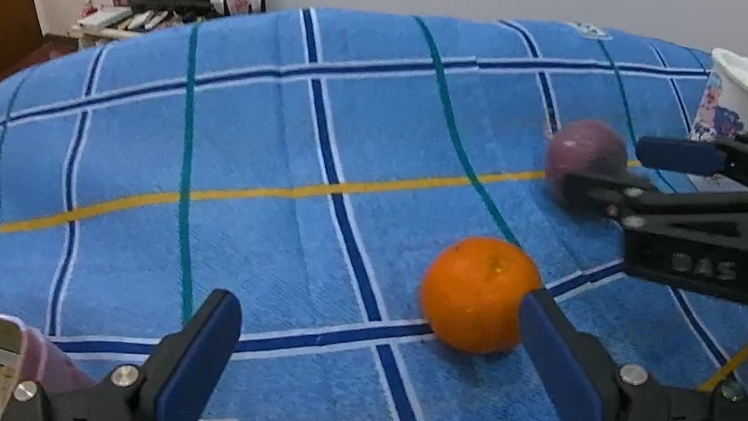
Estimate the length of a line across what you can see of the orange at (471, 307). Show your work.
Physical size ≈ 4.4 cm
Edges: (454, 350), (499, 239)
Size in pixels = √((499 − 454)² + (350 − 239)²) = 120 px
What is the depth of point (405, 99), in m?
0.228
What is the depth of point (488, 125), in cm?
23.3
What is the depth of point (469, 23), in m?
0.258
